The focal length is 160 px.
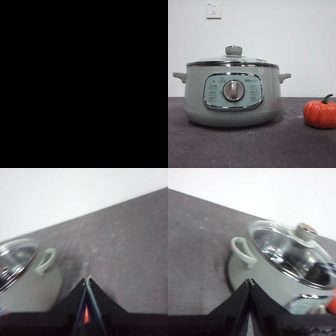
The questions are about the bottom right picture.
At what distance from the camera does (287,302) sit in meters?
0.296

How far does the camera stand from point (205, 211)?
2.175 ft

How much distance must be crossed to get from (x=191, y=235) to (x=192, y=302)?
238mm

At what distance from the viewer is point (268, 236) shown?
0.446 m

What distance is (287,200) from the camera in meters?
0.891

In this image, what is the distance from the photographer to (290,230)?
14.14 inches

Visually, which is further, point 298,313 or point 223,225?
point 223,225

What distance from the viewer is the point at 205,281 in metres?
0.366

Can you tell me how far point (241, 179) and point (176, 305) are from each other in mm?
642

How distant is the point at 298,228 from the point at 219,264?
0.226 m

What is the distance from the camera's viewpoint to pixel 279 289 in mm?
289

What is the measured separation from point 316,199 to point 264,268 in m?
0.804

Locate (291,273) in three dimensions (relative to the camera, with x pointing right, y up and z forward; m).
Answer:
(0.067, -0.036, 0.277)

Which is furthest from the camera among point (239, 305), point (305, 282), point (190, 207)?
point (190, 207)

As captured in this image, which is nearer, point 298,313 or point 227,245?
point 298,313

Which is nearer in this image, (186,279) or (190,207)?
(186,279)

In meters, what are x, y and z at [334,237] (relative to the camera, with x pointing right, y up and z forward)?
(0.606, 0.106, 1.188)

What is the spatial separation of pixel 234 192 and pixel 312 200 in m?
0.459

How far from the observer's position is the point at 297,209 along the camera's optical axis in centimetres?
94.9

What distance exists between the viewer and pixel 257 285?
0.388 ft

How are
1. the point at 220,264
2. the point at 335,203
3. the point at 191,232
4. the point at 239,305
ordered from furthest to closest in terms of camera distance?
1. the point at 335,203
2. the point at 191,232
3. the point at 220,264
4. the point at 239,305

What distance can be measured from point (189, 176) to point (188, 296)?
1.874 ft

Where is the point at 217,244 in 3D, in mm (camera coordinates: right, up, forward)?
(-111, 25, 511)
